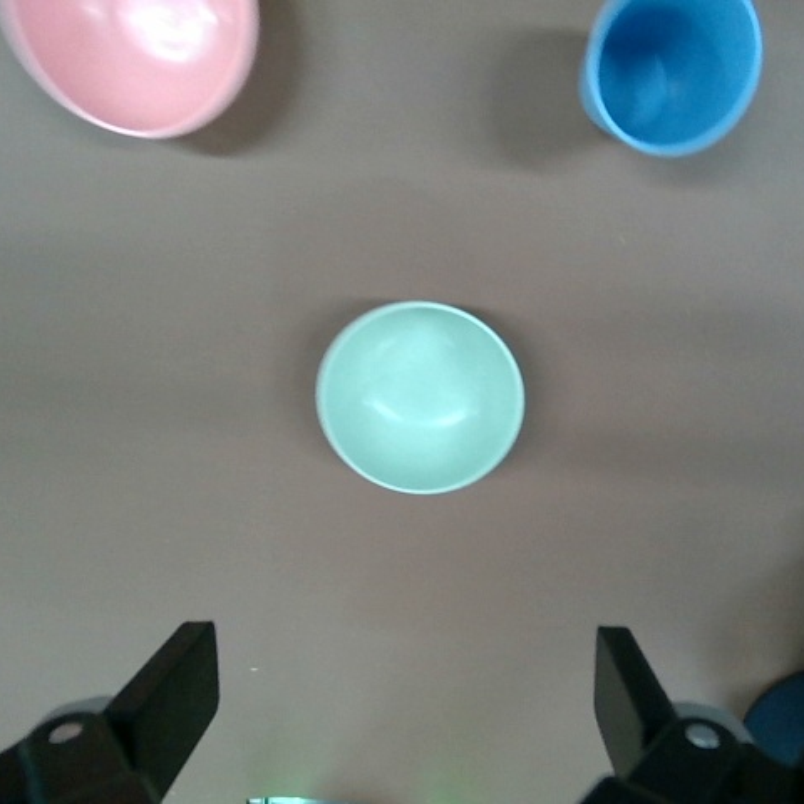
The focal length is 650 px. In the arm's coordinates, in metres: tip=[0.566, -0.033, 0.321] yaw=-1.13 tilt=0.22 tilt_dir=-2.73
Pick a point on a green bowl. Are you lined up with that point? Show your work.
Green bowl: pixel (419, 384)
Where the gripper would land: (437, 343)
Offset right in the picture ≈ -0.013 m
Offset up in the picture ≈ -0.033 m
Picture right, in the arm's axes = (cos(yaw), sin(yaw)) = (cos(-1.13), sin(-1.13)) = (0.427, -0.904)
Picture up, in the arm's axes = (-sin(yaw), cos(yaw)) = (0.904, 0.427)
Move = offset right × picture right + offset up × picture up = -0.013 × (0.427, -0.904) + (-0.033) × (0.904, 0.427) = (-0.035, -0.002) m
Goal = tip + move = (0.566, -0.033) + (-0.035, -0.002) = (0.531, -0.035) m
Length of the move = √((-0.035)² + (-0.002)²) = 0.035 m
Lined up (within 0.02 m)? 0.035 ≥ 0.02, so no
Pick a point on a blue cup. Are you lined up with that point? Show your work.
Blue cup: pixel (672, 67)
Where the gripper would land: (437, 343)
Offset right in the picture ≈ 0.147 m
Offset up in the picture ≈ 0.176 m
Picture right, in the arm's axes = (cos(yaw), sin(yaw)) = (cos(-1.13), sin(-1.13)) = (0.427, -0.904)
Picture up, in the arm's axes = (-sin(yaw), cos(yaw)) = (0.904, 0.427)
Move = offset right × picture right + offset up × picture up = 0.147 × (0.427, -0.904) + 0.176 × (0.904, 0.427) = (0.222, -0.058) m
Goal = tip + move = (0.566, -0.033) + (0.222, -0.058) = (0.788, -0.091) m
Length of the move = √(0.222² + (-0.058)²) = 0.229 m
Lined up (within 0.02 m)? 0.229 ≥ 0.02, so no
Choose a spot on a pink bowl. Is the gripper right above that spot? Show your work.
Pink bowl: pixel (146, 67)
Where the gripper would land: (437, 343)
Offset right in the picture ≈ -0.177 m
Offset up in the picture ≈ 0.178 m
Picture right, in the arm's axes = (cos(yaw), sin(yaw)) = (cos(-1.13), sin(-1.13)) = (0.427, -0.904)
Picture up, in the arm's axes = (-sin(yaw), cos(yaw)) = (0.904, 0.427)
Move = offset right × picture right + offset up × picture up = -0.177 × (0.427, -0.904) + 0.178 × (0.904, 0.427) = (0.085, 0.236) m
Goal = tip + move = (0.566, -0.033) + (0.085, 0.236) = (0.651, 0.203) m
Length of the move = √(0.085² + 0.236²) = 0.251 m
Lined up (within 0.02 m)? 0.251 ≥ 0.02, so no
